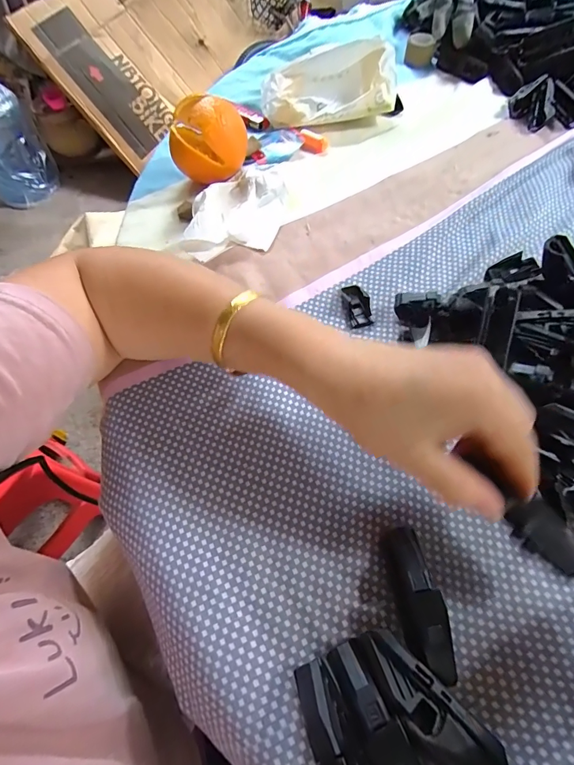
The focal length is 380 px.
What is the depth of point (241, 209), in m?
0.344
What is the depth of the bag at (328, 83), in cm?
44.0
